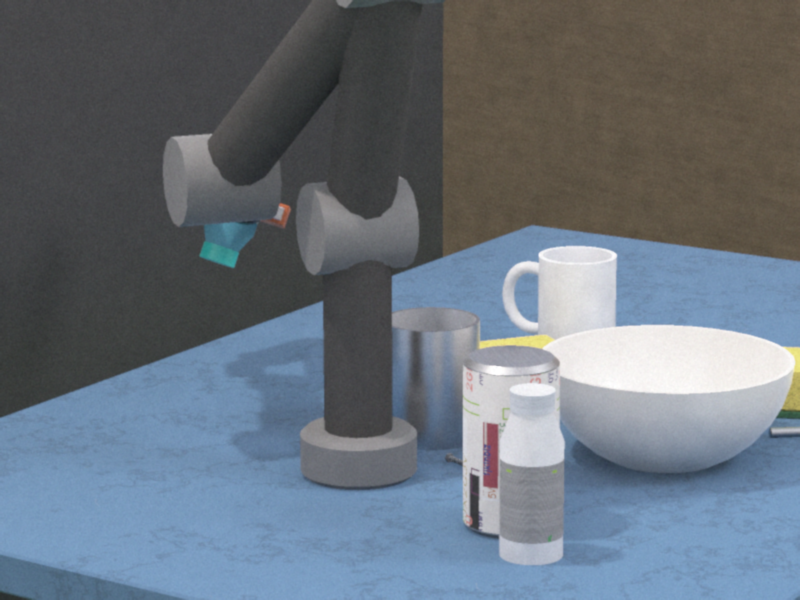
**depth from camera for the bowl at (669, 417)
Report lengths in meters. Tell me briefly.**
Maybe 1.91 m.

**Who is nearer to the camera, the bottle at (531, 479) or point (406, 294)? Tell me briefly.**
Closer: the bottle at (531, 479)

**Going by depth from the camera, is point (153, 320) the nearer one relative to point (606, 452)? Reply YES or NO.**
NO

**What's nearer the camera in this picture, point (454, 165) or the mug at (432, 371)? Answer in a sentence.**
That would be the mug at (432, 371).

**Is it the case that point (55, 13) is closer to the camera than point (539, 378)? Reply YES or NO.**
NO

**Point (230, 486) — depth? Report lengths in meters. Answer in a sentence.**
The depth is 1.94 m.

